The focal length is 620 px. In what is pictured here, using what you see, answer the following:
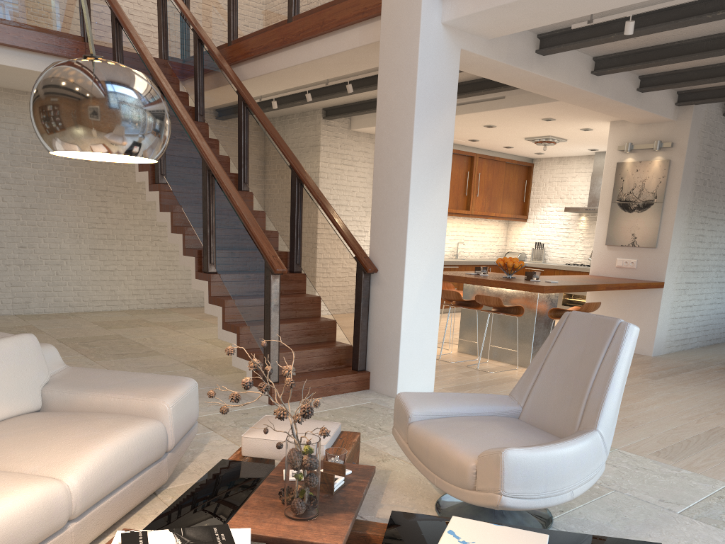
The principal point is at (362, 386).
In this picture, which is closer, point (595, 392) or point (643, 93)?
point (595, 392)

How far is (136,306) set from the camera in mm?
9443

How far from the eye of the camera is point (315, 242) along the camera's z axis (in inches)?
223

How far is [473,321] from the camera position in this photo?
7.10 meters

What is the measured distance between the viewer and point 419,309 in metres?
5.09

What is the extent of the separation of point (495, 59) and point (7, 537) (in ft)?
16.1

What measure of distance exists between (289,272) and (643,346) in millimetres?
4629

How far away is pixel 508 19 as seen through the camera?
174 inches

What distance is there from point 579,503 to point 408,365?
2.18m

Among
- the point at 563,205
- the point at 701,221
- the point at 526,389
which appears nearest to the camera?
the point at 526,389

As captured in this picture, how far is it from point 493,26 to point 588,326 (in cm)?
282

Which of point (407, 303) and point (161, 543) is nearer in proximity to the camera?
point (161, 543)

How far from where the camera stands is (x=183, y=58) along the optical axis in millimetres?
7175

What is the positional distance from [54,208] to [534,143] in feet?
22.9

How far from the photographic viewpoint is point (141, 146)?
146 cm

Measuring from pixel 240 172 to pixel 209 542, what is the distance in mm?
5450

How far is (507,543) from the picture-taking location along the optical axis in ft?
6.49

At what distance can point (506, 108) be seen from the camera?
7.26 meters

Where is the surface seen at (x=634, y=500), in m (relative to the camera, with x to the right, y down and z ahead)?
(1.48, 0.62, 3.35)

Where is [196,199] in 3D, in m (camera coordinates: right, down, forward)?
(-1.46, -1.65, 5.42)

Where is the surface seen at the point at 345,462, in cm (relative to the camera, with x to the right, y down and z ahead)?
(-8, 33, 274)

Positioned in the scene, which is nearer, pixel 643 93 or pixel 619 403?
pixel 619 403

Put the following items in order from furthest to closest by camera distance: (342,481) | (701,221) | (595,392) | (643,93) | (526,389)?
(701,221) > (643,93) > (526,389) > (595,392) > (342,481)
